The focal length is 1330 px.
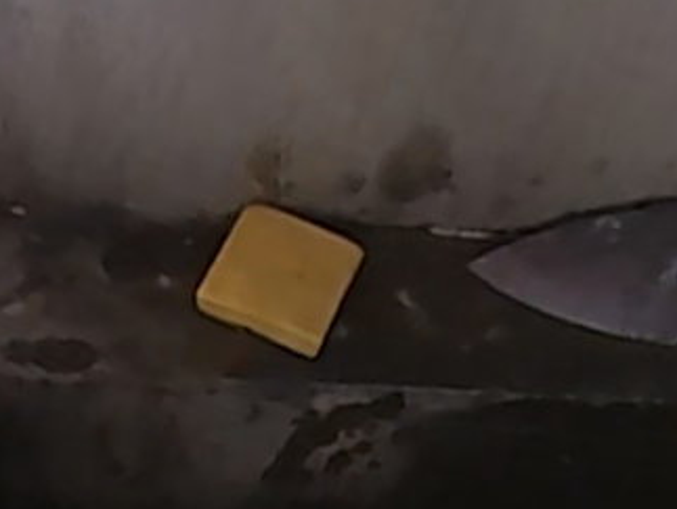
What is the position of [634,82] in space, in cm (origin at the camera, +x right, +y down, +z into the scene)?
(15.7, -9.1, 72.1)

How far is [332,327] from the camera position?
0.771m

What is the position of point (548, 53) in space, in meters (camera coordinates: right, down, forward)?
(0.110, -0.105, 0.711)

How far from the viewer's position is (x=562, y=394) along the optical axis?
0.764 meters

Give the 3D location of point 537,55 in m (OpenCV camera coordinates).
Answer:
(0.104, -0.104, 0.713)

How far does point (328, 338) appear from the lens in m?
0.778

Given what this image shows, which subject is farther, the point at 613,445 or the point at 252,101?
the point at 613,445

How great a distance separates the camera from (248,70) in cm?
70.9

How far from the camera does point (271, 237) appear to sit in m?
0.763

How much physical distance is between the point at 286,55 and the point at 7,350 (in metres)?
0.233

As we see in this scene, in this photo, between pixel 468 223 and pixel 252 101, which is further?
pixel 468 223

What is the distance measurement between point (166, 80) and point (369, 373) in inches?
7.94

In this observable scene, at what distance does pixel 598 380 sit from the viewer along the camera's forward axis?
30.31 inches

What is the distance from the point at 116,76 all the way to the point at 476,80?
0.193 metres

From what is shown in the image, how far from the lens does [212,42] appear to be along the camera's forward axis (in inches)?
27.33

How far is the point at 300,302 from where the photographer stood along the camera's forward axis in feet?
2.455

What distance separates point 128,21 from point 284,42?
0.081 m

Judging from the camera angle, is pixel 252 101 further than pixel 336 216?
No

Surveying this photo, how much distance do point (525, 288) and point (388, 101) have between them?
15.0cm

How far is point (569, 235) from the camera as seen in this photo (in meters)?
0.785

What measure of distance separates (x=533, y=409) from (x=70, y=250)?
0.945 feet
